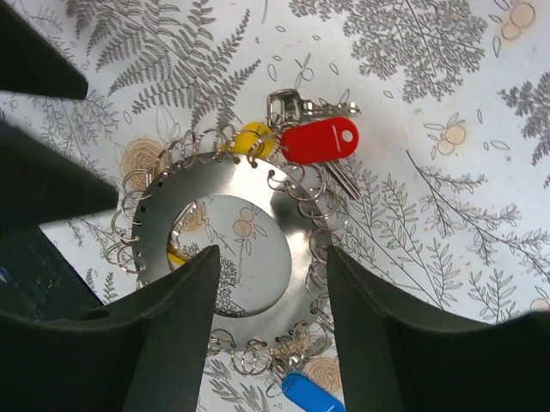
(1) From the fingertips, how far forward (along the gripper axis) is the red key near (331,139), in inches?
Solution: Around 2.5 inches.
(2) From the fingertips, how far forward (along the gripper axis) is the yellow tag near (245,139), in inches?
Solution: Around 3.4 inches.
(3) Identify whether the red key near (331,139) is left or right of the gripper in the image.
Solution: Right.
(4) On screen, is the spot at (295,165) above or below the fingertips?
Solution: Above.
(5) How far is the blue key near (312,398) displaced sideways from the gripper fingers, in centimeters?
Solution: 2.7 centimeters to the right.
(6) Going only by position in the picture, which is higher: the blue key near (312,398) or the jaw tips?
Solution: The jaw tips.
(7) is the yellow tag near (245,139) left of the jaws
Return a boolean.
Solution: True
